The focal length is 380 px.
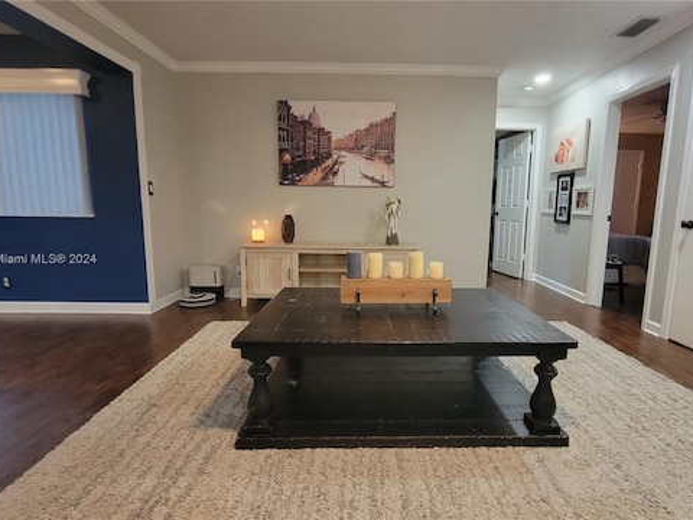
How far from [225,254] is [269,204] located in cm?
74

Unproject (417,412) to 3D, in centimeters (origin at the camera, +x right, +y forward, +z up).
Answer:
(32, 166, -68)

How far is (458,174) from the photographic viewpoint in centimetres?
403

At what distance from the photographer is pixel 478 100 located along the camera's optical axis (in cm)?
389

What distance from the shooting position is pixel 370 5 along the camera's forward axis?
2691 millimetres

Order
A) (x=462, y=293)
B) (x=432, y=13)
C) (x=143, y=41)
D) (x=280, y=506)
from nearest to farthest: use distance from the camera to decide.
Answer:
(x=280, y=506)
(x=462, y=293)
(x=432, y=13)
(x=143, y=41)

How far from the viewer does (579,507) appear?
3.86 feet

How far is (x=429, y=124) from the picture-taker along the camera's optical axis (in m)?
3.97

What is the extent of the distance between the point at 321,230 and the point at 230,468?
2961 millimetres

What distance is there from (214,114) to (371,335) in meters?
3.46

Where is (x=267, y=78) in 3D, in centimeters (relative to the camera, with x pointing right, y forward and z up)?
(-80, 399, 188)

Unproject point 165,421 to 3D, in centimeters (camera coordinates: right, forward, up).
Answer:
(-82, 179, -73)

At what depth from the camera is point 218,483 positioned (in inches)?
53.6

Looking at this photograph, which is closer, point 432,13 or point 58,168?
point 432,13

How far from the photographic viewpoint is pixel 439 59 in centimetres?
366

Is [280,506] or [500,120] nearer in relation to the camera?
[280,506]

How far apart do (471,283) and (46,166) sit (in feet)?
14.1

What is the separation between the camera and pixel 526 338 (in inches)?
58.3

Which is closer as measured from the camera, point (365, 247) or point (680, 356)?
point (680, 356)

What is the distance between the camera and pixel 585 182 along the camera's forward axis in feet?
13.0

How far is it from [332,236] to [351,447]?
9.39 ft

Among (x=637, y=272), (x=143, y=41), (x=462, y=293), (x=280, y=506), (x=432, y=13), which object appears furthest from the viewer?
(x=637, y=272)

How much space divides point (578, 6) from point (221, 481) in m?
3.56
